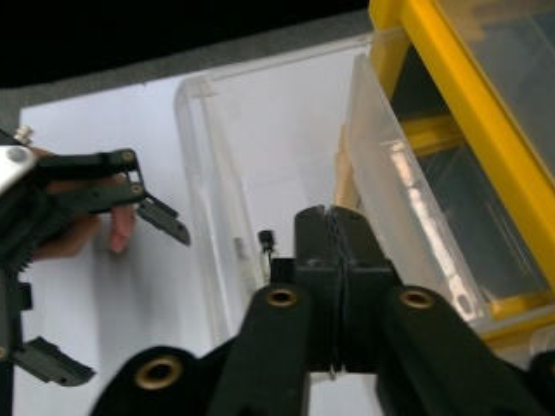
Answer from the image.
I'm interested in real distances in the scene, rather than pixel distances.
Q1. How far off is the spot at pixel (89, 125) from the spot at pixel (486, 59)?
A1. 376 mm

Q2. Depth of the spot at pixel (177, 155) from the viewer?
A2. Around 374 mm.

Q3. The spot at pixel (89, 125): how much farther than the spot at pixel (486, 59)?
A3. 268 mm.

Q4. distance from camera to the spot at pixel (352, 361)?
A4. I'd say 82 mm.

